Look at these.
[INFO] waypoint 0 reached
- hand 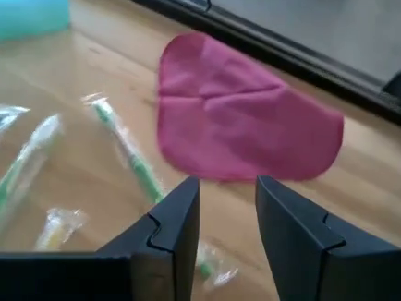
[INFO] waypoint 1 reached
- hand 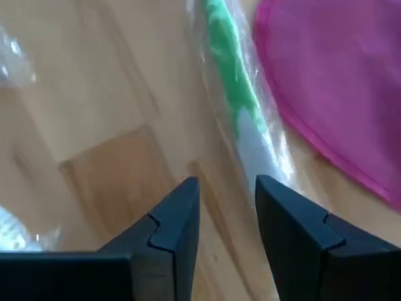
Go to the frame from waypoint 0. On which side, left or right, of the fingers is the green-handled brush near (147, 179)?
Left, I think.
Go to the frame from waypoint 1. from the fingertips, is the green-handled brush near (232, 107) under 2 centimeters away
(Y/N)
N
